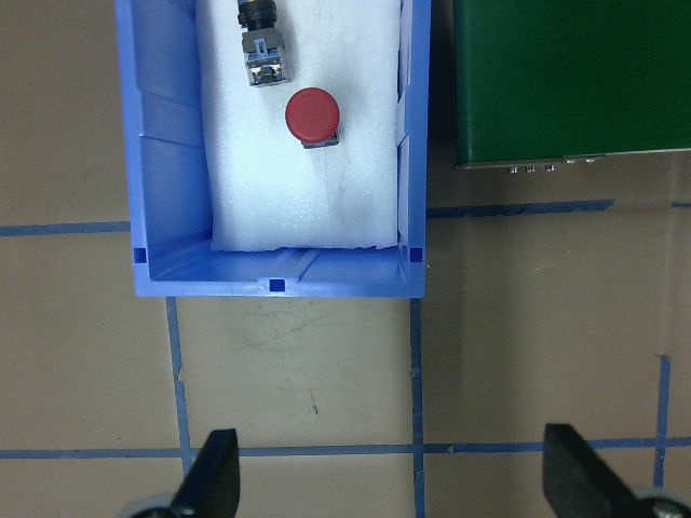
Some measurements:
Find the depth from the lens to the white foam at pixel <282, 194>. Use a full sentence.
Along the camera's viewing axis, the white foam at pixel <282, 194> is 0.439 m out.
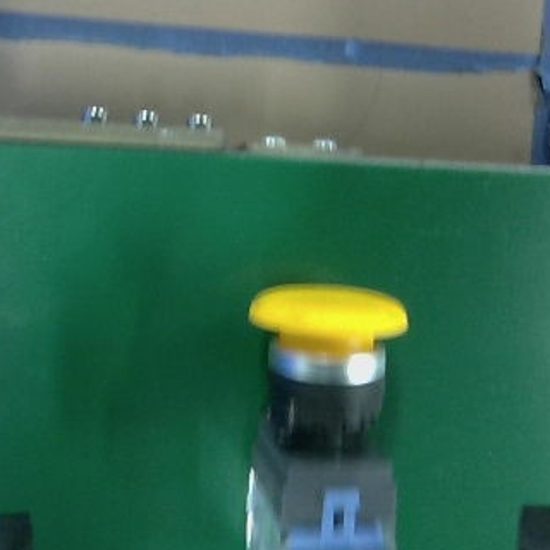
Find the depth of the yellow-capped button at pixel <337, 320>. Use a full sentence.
Along the camera's viewing axis, the yellow-capped button at pixel <337, 320> is 0.207 m out.
